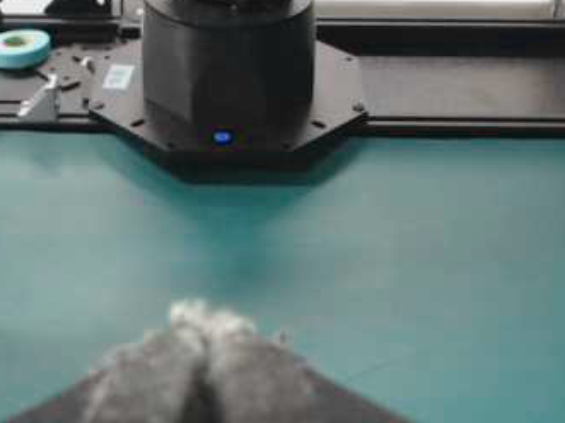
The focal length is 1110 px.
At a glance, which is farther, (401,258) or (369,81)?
(369,81)

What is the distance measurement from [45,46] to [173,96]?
0.482 ft

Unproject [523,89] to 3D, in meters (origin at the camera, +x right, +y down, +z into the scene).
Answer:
(0.164, -0.083, 0.780)

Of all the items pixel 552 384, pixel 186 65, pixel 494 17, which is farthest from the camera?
pixel 494 17

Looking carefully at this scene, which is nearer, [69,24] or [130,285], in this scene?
[130,285]

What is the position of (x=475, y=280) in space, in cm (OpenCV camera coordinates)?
(10.4, 3.8, 60.5)

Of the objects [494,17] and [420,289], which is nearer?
[420,289]

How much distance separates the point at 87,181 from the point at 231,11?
5.25 inches

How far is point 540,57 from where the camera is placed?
832 mm

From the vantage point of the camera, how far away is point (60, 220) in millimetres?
638

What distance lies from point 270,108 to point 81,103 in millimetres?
133

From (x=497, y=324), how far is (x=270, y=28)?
0.219 m

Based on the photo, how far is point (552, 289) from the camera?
602 millimetres

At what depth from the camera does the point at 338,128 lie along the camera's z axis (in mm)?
699

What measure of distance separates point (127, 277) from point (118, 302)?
0.022 m

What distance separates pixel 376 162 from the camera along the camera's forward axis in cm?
70.5

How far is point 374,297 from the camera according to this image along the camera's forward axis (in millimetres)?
589

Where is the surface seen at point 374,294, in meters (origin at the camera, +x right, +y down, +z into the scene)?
(0.049, 0.044, 0.591)

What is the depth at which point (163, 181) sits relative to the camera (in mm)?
677

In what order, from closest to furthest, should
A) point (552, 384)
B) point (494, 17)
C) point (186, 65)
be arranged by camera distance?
point (552, 384) < point (186, 65) < point (494, 17)

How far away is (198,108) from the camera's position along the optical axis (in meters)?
0.681

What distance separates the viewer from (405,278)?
60.4cm

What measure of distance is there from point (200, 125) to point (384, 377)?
22.4 cm
